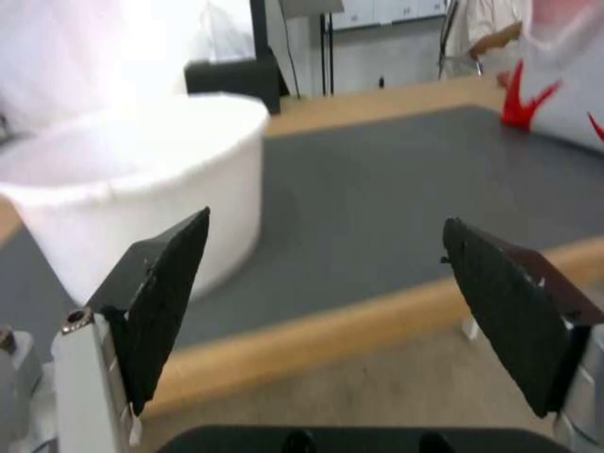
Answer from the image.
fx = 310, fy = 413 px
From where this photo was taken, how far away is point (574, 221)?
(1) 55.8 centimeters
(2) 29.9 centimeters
(2) 29.9 centimeters
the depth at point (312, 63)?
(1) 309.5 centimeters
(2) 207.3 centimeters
(1) 309.5 centimeters
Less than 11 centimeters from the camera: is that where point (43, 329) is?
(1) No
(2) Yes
(1) No
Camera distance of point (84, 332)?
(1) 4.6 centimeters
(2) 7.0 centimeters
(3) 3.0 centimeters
(2) 7.0 centimeters
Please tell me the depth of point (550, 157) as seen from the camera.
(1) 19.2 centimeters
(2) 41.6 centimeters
(2) 41.6 centimeters
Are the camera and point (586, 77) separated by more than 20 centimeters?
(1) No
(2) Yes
(2) Yes
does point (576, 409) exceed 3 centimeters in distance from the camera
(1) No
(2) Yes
(2) Yes
